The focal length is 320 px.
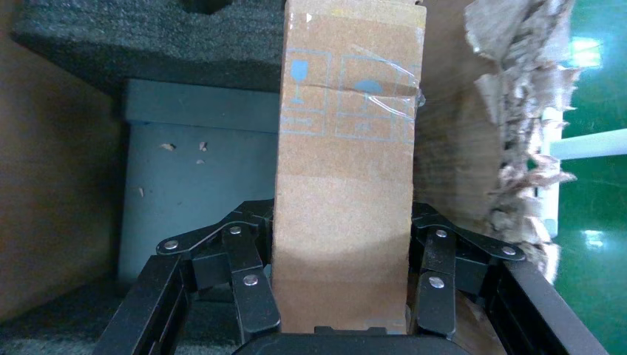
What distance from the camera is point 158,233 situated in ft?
1.029

